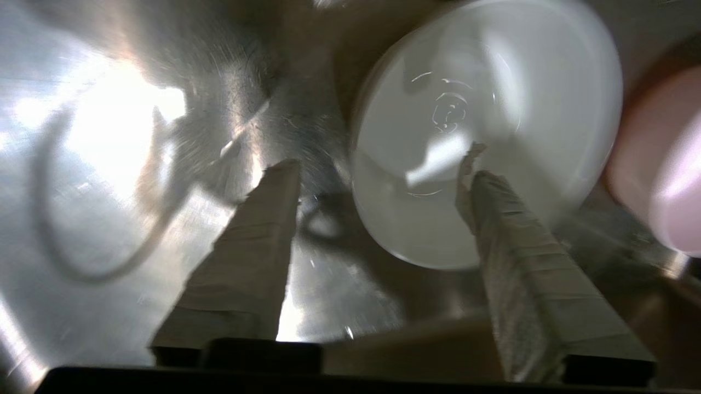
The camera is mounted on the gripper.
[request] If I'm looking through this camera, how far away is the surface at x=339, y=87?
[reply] Estimated at 171 mm.
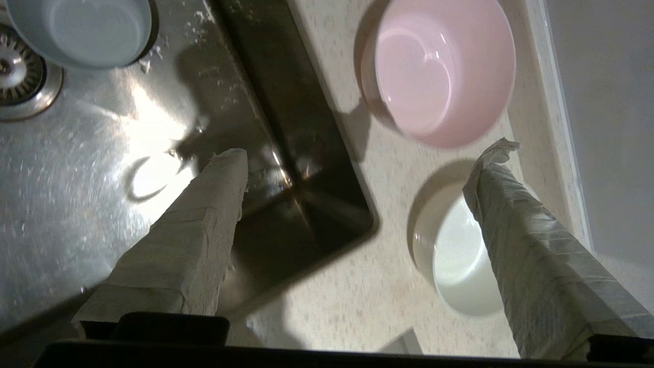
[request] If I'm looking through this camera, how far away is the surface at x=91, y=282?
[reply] Estimated at 402 mm.
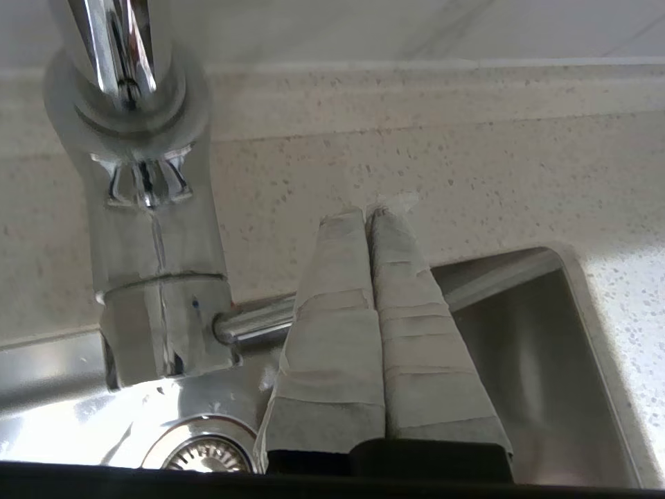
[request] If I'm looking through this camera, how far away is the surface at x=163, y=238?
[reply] Estimated at 155 mm.
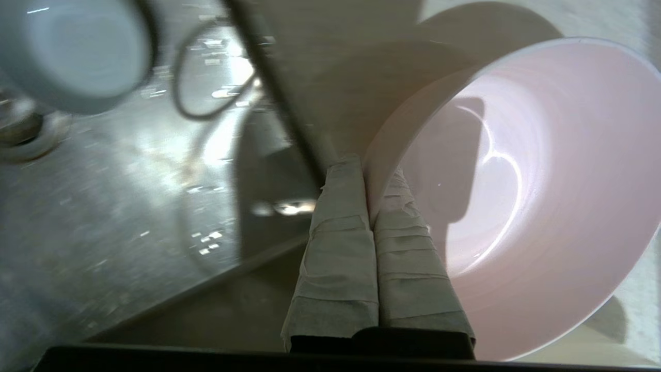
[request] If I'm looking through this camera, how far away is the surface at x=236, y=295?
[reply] Estimated at 381 mm.
